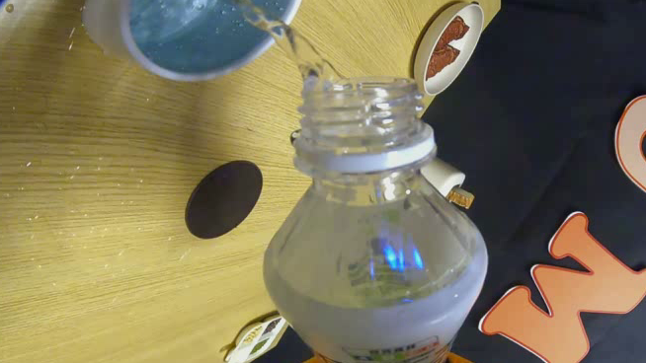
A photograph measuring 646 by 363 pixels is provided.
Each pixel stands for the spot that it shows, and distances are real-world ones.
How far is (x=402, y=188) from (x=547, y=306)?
2.151 feet

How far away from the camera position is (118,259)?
26.9 centimetres

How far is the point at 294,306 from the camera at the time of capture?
0.245ft

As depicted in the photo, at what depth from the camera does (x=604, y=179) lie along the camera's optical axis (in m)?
0.469

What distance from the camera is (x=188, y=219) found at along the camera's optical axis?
328 mm

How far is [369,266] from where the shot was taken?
69 millimetres

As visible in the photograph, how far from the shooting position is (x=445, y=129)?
0.634m

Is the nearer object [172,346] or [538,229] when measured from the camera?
[172,346]

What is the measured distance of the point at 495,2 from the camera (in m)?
0.527

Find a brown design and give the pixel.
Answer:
[444, 47]

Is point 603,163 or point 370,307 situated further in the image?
point 603,163

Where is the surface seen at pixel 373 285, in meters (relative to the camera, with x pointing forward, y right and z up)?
(0.068, 0.011, -0.026)

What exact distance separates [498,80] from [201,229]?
64.4 centimetres

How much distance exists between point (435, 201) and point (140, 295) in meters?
0.374

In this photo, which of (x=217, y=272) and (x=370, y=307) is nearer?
(x=370, y=307)

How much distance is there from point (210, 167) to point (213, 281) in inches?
8.40

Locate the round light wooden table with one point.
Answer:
[45,229]

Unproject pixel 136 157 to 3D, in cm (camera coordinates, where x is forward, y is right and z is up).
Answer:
(24.0, -15.8, 2.8)

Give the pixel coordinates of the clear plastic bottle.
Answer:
[375,268]

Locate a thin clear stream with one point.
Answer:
[263, 22]

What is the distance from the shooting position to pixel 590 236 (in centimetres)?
46.8
